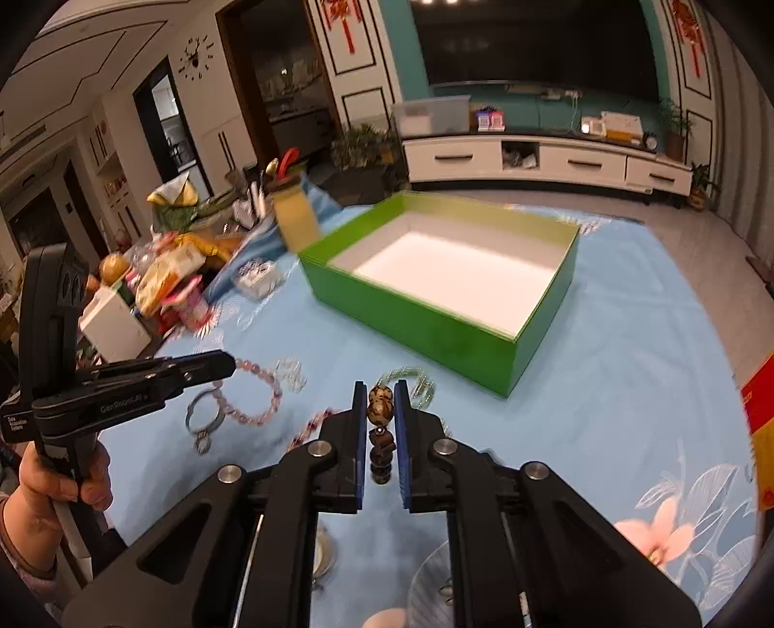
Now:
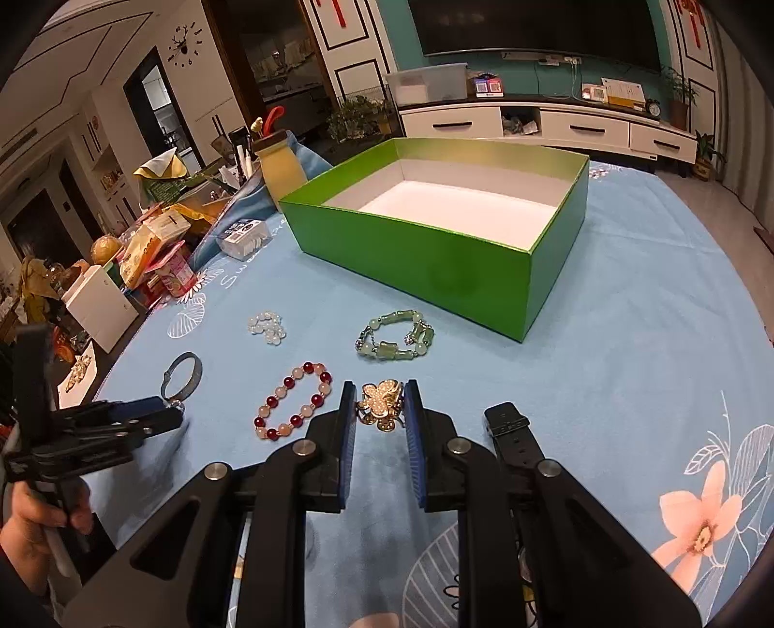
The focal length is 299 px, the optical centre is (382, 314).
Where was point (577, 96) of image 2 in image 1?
[577, 130]
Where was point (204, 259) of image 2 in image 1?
[218, 294]
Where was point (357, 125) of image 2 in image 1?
[360, 153]
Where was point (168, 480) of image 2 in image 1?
hidden
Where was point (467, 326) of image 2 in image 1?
[462, 384]
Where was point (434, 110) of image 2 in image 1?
[436, 142]
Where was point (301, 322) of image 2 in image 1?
[319, 371]
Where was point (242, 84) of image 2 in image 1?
[250, 103]
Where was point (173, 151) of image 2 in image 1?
[184, 175]
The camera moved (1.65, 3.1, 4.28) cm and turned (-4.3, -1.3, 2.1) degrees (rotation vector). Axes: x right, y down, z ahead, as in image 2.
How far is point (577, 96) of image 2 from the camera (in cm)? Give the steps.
Match in image 1: (577, 130)
Lens distortion: too large to triangulate
Depth by eye ≈ 118.4 cm
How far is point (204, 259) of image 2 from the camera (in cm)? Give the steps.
Match in image 1: (218, 294)
Lens distortion: too large to triangulate
Depth by eye ≈ 41.6 cm
